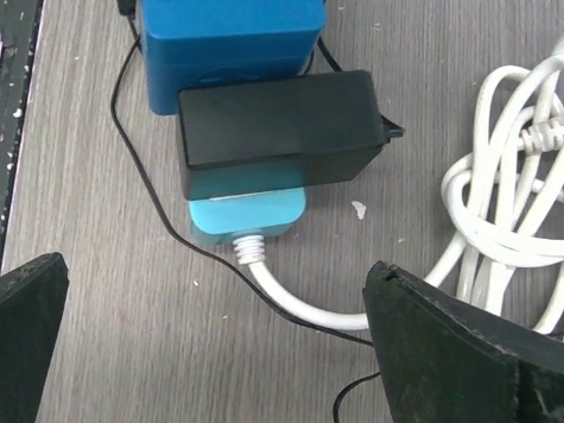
The gripper is, relative to the light-blue power strip in this image, on the left.
In image terms, the vertical direction the light-blue power strip must move to reach the black adapter plug is up.
Compared with the black adapter plug, the jaws are further to the left in the image.
